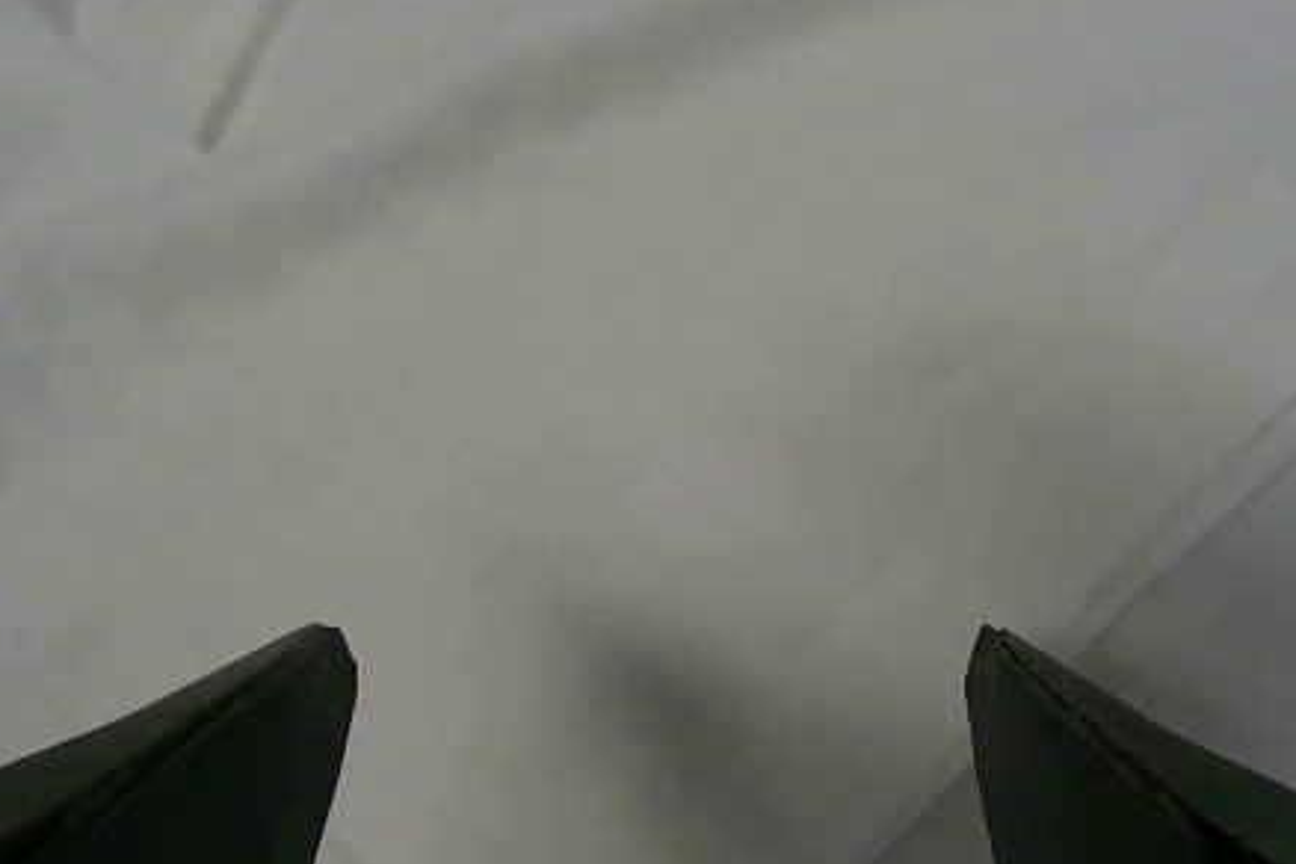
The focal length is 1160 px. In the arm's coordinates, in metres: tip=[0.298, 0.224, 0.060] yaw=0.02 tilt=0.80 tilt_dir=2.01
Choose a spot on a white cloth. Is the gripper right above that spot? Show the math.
White cloth: at (744, 250)
Going straight down, the gripper lands at: (791, 577)
Error right in the image: about -0.009 m
Error up in the image: about 0.054 m
Image right, in the arm's axes = (cos(yaw), sin(yaw)) = (cos(0.02), sin(0.02)) = (1.000, 0.020)
Image up, in the arm's axes = (-sin(yaw), cos(yaw)) = (-0.020, 1.000)
Move = error right * image right + error up * image up = -0.009 * (1.000, 0.020) + 0.054 * (-0.020, 1.000) = (-0.010, 0.054) m
Goal = tip + move = (0.298, 0.224) + (-0.010, 0.054) = (0.288, 0.278) m
Length of the move = sqrt((-0.010)^2 + 0.054^2) = 0.055 m
Lined up (within 0.02 m)? 0.055 >= 0.02, so no
